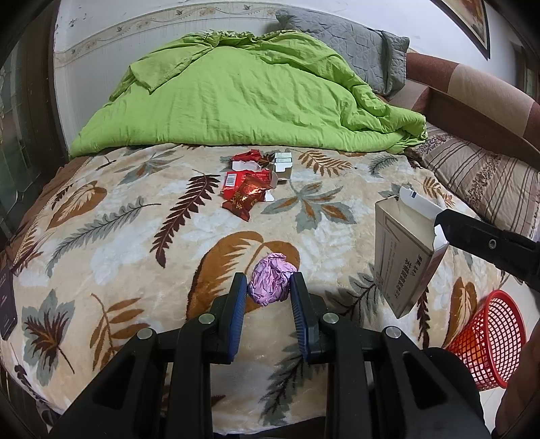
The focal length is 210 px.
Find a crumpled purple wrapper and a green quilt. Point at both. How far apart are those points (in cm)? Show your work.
Crumpled purple wrapper: pixel (271, 283), depth ≈ 11.7 cm
Green quilt: pixel (250, 95), depth ≈ 54.9 cm
Gap in the image plane ≈ 43.8 cm
Depth gap = 54.9 − 11.7 = 43.2 cm
Distance = √(gap in the image plane² + depth gap²) = √(43.8² + 43.2²) = 61.5 cm
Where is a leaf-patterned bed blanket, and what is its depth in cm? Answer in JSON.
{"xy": [135, 223], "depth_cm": 27.8}
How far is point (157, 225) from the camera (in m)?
0.280
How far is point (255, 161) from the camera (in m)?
0.402
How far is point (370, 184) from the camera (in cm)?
44.0
